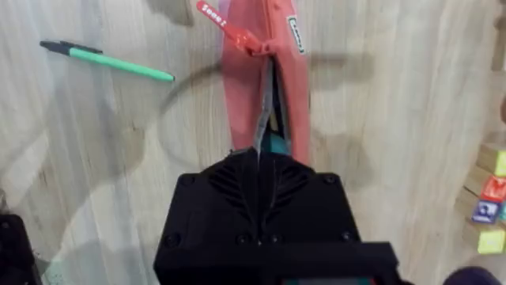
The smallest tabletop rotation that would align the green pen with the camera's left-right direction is 15 deg.
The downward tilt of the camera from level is 72 deg.
